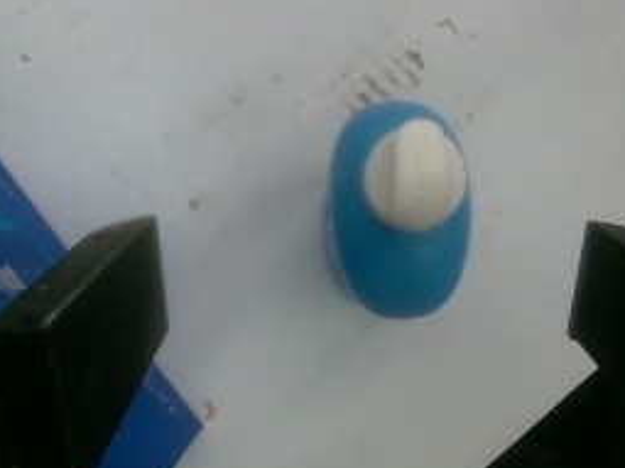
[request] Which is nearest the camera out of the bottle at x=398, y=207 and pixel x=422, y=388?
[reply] The bottle at x=398, y=207
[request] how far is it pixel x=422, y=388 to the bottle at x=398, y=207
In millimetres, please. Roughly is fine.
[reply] ~218 millimetres
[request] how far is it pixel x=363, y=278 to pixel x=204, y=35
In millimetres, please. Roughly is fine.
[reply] ~243 millimetres
